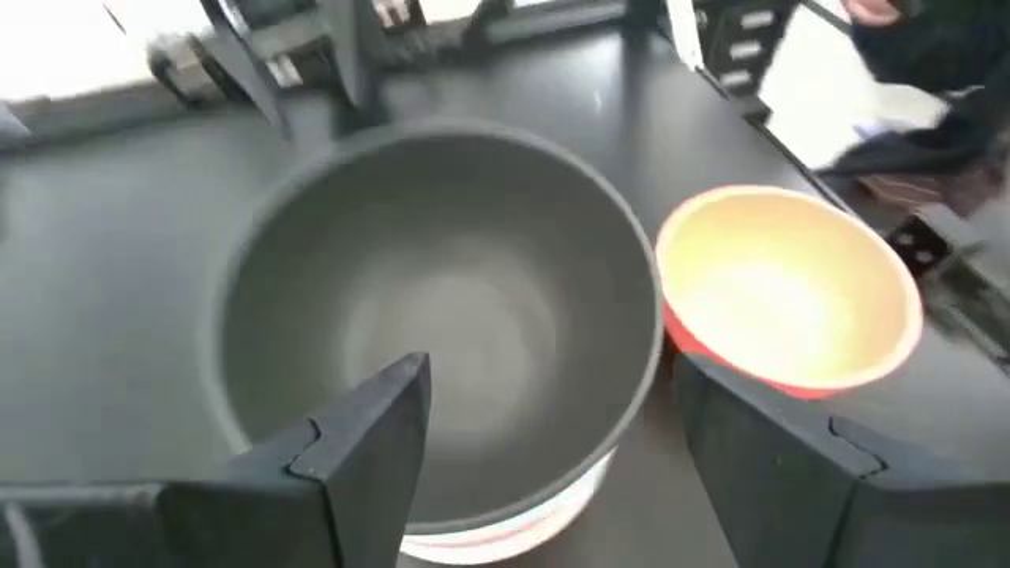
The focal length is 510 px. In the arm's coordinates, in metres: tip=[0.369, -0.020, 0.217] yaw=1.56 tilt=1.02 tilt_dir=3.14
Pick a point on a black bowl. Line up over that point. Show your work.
Black bowl: pixel (442, 341)
Going straight down, the gripper lands at: (545, 471)
Gap right in the picture ≈ -0.039 m
Gap up in the picture ≈ 0.063 m
Picture right, in the arm's axes = (cos(yaw), sin(yaw)) = (cos(1.56), sin(1.56)) = (0.011, 1.000)
Picture up, in the arm's axes = (-sin(yaw), cos(yaw)) = (-1.000, 0.011)
Move = gap right × picture right + gap up × picture up = -0.039 × (0.011, 1.000) + 0.063 × (-1.000, 0.011) = (-0.063, -0.038) m
New position = tip + move = (0.369, -0.020) + (-0.063, -0.038) = (0.306, -0.058) m
Length of the move = √((-0.063)² + (-0.038)²) = 0.074 m
Lined up to begin with (within 0.02 m)? 0.074 ≥ 0.02, so no
